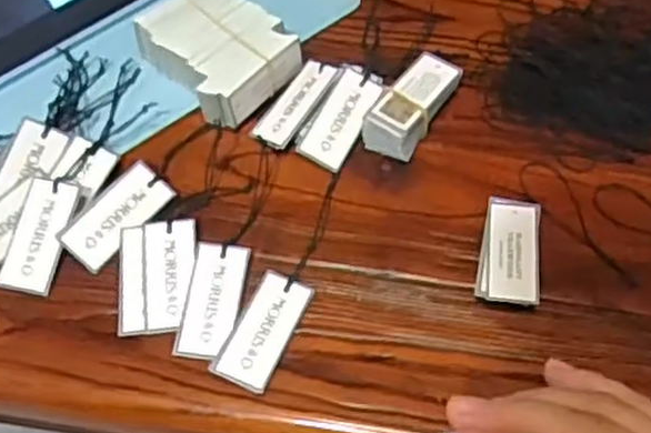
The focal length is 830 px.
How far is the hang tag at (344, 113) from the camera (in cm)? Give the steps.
Opposite edges: (373, 75), (320, 166)
Actual size ≈ 5.8 cm
Apparent size = √((373 - 320)² + (166 - 75)²) = 105 px
Depth = focal length × actual size / apparent size = 830 × 5.8 / 105 = 45.8 cm
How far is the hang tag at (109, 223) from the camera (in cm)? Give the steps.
Opposite edges: (72, 256), (156, 174)
Actual size ≈ 5.9 cm
Apparent size = √((156 - 72)² + (256 - 174)²) = 117 px
Depth = focal length × actual size / apparent size = 830 × 5.9 / 117 = 41.9 cm
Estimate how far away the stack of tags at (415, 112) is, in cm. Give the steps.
Opposite edges: (439, 57), (377, 153)
Actual size ≈ 6.4 cm
Apparent size = √((439 - 377)² + (153 - 57)²) = 114 px
Depth = focal length × actual size / apparent size = 830 × 6.4 / 114 = 46.6 cm
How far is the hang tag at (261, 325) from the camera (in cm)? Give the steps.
Opposite edges: (288, 277), (233, 384)
Actual size ≈ 5.7 cm
Apparent size = √((288 - 233)² + (384 - 277)²) = 120 px
Depth = focal length × actual size / apparent size = 830 × 5.7 / 120 = 39.4 cm
